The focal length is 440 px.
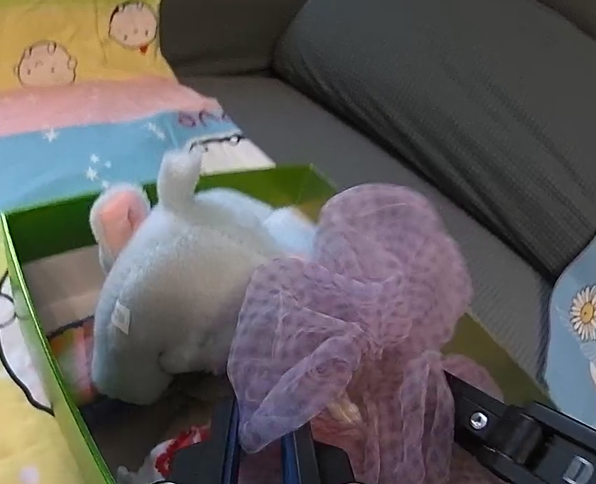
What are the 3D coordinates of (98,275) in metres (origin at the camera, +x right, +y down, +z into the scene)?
(-0.114, 0.017, 0.233)

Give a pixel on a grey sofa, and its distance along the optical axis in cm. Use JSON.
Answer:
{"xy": [504, 45], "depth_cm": 51.7}

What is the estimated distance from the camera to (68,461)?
6.34 inches

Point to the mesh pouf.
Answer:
(343, 308)

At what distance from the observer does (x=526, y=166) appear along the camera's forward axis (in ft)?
1.594

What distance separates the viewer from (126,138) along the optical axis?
38.2 centimetres

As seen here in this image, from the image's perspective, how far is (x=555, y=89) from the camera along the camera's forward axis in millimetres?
482

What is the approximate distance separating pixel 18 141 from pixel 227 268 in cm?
32.2

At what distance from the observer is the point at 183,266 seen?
129 millimetres

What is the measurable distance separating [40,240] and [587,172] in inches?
21.95

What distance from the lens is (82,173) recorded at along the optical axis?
1.060 feet

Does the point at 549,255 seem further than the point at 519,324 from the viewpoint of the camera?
Yes

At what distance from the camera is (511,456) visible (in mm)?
86

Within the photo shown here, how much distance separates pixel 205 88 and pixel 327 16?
0.234 m

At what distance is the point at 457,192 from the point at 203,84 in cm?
37.8

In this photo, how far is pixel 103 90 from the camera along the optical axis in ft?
1.492

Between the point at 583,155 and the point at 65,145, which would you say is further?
the point at 583,155

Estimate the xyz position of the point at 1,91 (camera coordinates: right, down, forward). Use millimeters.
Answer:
(-329, -184, 394)

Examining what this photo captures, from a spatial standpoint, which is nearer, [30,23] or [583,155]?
[30,23]
